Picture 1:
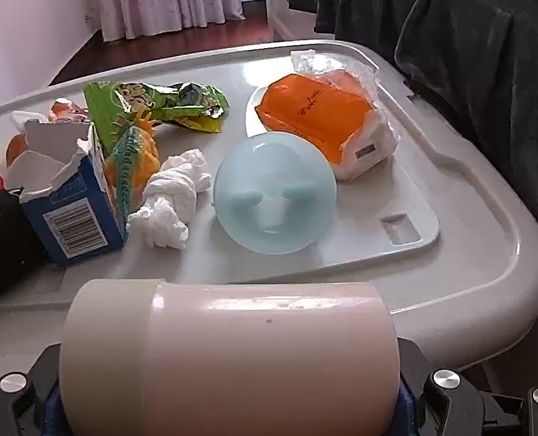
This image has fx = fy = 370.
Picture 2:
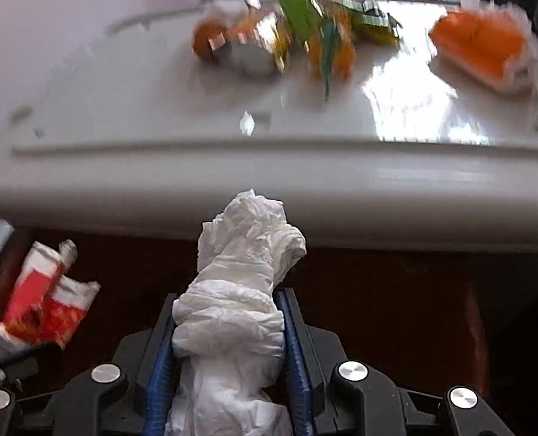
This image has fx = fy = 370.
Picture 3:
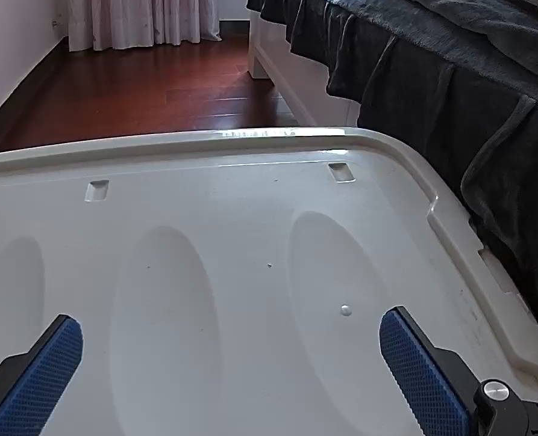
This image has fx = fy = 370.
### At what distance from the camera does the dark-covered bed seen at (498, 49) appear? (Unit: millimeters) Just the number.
293

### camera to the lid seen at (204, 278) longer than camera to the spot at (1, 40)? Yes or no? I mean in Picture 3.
No

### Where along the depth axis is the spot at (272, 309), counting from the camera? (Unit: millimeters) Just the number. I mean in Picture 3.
235

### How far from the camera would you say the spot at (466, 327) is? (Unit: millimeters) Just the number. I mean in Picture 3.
230

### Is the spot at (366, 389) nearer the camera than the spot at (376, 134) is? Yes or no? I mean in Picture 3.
Yes

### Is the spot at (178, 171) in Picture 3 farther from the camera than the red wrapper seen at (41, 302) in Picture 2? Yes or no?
Yes

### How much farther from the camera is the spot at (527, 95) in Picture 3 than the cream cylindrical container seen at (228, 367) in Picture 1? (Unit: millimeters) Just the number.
176

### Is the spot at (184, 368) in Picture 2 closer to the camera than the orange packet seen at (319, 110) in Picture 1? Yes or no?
Yes

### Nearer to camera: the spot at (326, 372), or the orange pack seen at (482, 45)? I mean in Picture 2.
spot at (326, 372)

